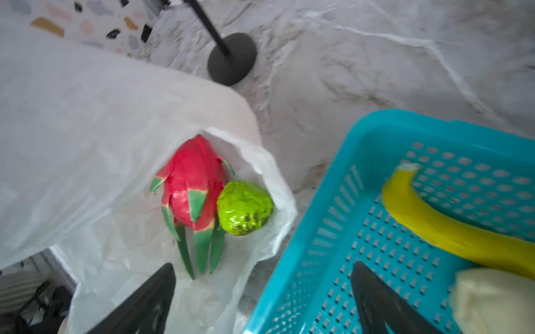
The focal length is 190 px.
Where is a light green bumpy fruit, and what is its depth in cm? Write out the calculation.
Position in the image: (244, 201)
Edge pixels: (218, 196), (266, 220)
Size in the image = sqrt((266 - 218)**2 + (220 - 196)**2) = 54 px
Physical size ~ 6.6 cm
Distance = focal length * physical size / size in the image = 190 * 6.6 / 54 = 23.2 cm
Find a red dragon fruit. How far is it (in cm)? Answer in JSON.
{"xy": [192, 175], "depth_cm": 24.9}
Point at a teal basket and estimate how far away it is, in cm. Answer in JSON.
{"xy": [476, 175], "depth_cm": 14.7}
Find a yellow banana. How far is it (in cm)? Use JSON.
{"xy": [483, 244], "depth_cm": 16.9}
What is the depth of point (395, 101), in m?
0.257
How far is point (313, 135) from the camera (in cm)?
28.8
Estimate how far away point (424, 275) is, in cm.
19.9
